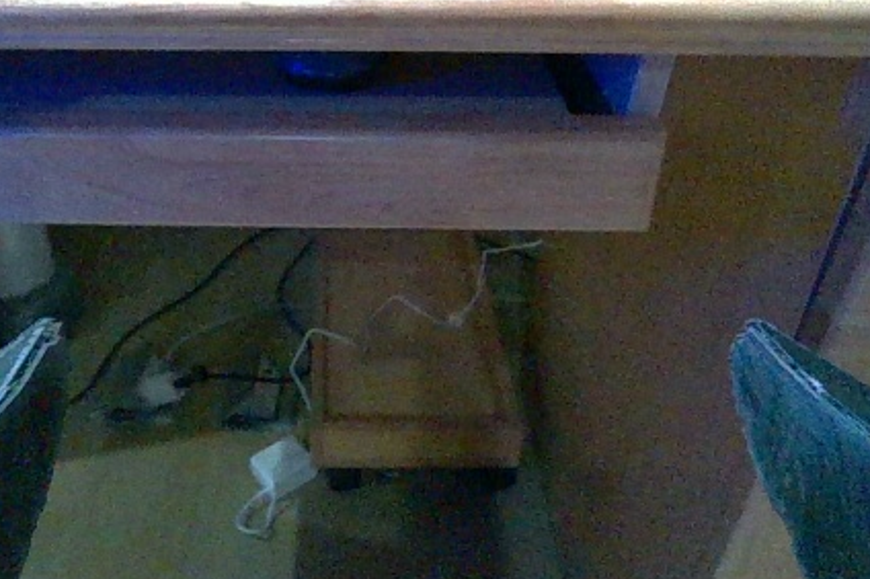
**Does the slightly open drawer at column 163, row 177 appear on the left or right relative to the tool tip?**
left

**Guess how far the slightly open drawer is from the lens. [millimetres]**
355 millimeters

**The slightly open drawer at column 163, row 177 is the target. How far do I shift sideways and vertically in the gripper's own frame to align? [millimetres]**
left 80 millimeters, down 111 millimeters

